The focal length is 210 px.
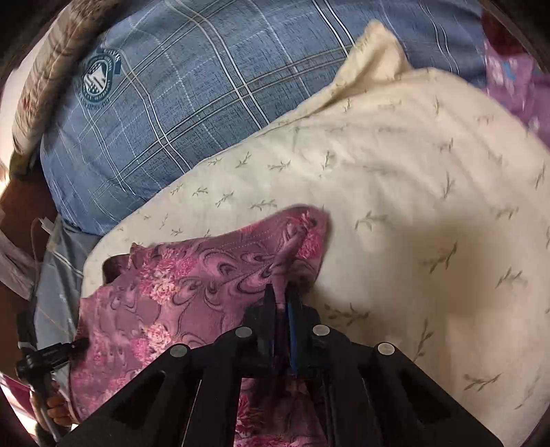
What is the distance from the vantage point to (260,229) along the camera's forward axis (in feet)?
0.47

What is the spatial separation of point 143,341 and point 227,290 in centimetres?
10.2

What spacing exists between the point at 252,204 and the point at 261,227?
0.163ft

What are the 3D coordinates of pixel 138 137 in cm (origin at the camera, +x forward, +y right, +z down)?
(28.1, -24.5, -17.0)

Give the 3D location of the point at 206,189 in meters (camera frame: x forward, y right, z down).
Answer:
(0.237, -0.085, -0.054)

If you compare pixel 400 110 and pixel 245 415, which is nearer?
pixel 245 415

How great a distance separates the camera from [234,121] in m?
0.26

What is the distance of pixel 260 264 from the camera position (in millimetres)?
124

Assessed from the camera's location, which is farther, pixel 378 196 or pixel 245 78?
pixel 245 78

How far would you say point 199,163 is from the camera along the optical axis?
295 millimetres

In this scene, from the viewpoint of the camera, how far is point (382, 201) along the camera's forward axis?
12.4 cm

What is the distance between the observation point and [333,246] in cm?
12.8

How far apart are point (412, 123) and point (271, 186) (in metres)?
0.14

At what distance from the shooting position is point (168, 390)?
47 millimetres

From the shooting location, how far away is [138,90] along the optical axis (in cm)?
23.0

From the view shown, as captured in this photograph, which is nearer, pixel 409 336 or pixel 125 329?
pixel 409 336

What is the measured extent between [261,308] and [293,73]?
0.26 meters

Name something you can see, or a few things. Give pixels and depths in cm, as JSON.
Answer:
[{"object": "bed among blue plaid bedding", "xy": [165, 113], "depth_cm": 25.7}]
